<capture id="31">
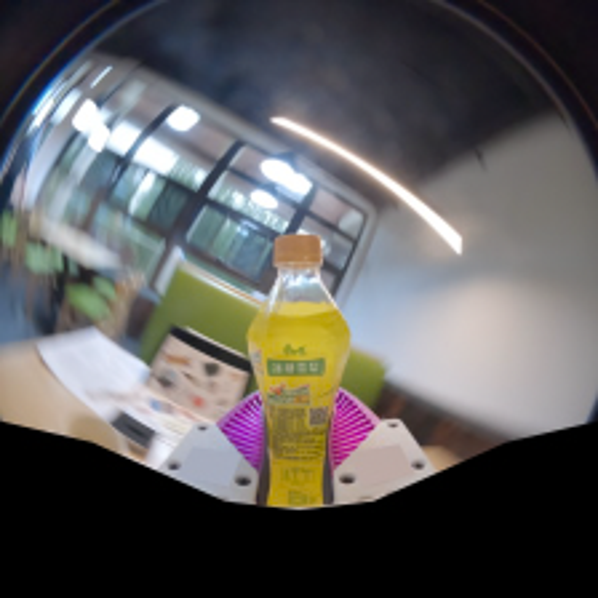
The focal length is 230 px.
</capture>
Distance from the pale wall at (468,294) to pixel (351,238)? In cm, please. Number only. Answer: 228
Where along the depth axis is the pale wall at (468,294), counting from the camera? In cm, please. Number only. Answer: 118
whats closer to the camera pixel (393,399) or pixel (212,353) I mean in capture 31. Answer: pixel (212,353)
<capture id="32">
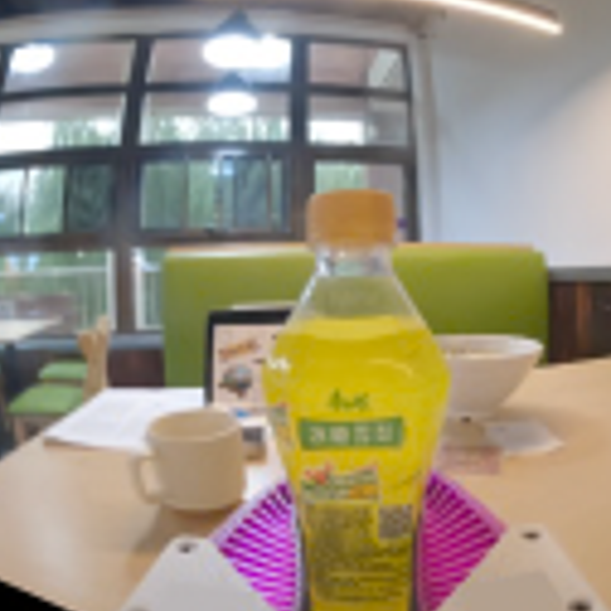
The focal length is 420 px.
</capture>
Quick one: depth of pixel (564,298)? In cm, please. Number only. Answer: 130
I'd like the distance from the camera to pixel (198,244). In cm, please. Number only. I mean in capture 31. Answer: 263
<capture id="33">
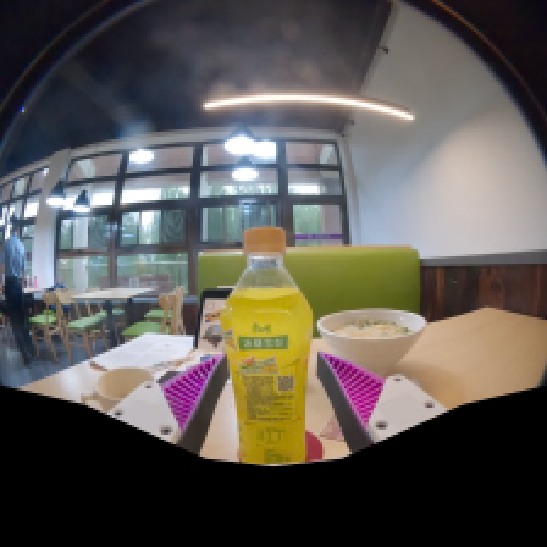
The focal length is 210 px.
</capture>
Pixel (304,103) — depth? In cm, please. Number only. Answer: 221
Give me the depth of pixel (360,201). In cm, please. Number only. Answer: 249
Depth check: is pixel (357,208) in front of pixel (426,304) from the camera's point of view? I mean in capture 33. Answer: Nope.
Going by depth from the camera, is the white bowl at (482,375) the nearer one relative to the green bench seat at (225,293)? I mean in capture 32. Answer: Yep.
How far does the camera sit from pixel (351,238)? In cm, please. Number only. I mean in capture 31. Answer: 328
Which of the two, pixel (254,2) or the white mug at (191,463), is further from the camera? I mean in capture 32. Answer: pixel (254,2)
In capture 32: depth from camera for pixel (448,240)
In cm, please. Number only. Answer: 270
